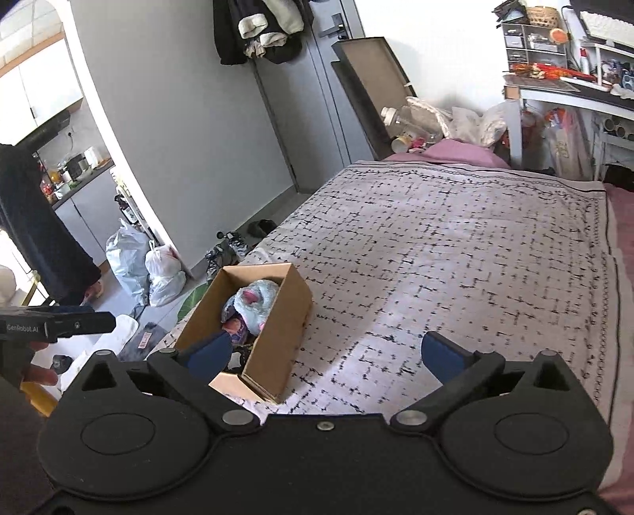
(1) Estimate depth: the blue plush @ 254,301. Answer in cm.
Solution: 45.4cm
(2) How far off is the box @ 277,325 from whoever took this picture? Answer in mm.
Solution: 399mm
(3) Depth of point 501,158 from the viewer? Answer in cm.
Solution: 80.8cm
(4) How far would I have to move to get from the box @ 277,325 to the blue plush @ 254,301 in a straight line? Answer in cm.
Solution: 7.6cm
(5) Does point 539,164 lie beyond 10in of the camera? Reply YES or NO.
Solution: YES
